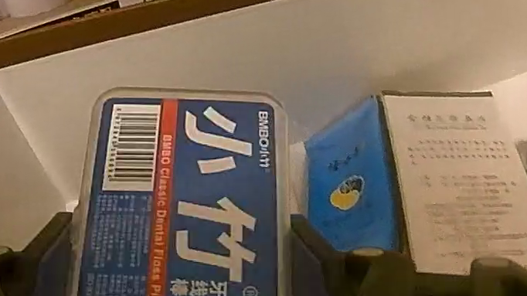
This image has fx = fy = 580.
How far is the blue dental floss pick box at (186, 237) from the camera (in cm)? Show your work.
Actual size ≈ 4.9 cm
Edges: (77, 234), (286, 240)
Size in the image = √((286 − 77)² + (240 − 234)²) = 209 px
Distance from the camera = focal length × actual size ÷ size in the image = 580 × 4.9 ÷ 209 = 13.6 cm
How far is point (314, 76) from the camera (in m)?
0.251
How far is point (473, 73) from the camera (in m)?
0.281
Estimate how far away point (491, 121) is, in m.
0.237
